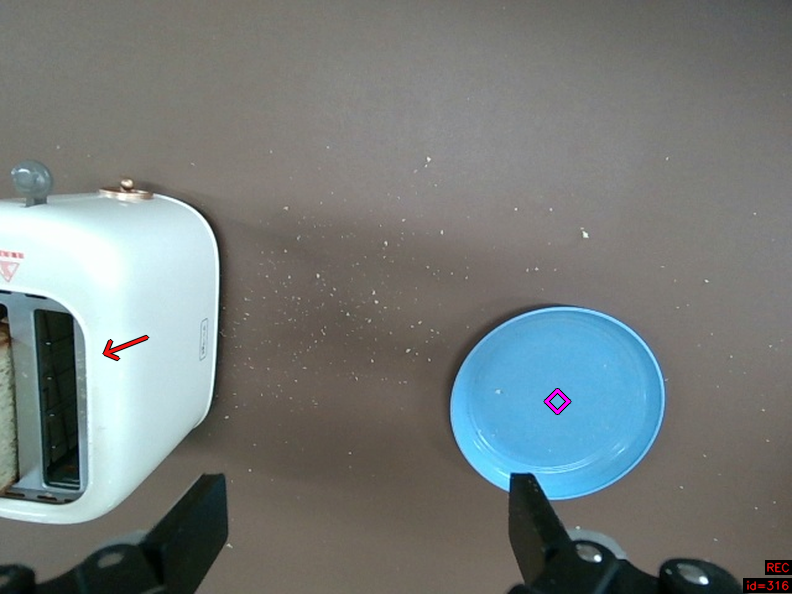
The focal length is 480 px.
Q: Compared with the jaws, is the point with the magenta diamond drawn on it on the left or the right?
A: Right, I think.
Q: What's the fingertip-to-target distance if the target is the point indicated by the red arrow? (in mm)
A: My estimate: 221 millimetres.
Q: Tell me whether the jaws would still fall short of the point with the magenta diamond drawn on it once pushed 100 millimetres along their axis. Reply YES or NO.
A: YES
